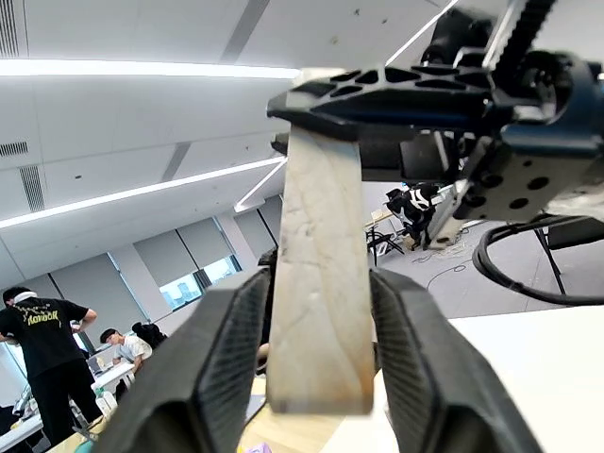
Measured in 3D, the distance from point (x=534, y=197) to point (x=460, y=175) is 0.029 meters.
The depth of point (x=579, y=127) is 0.089 meters.
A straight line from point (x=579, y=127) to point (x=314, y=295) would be 0.098 meters long.
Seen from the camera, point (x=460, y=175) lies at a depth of 0.125 meters.
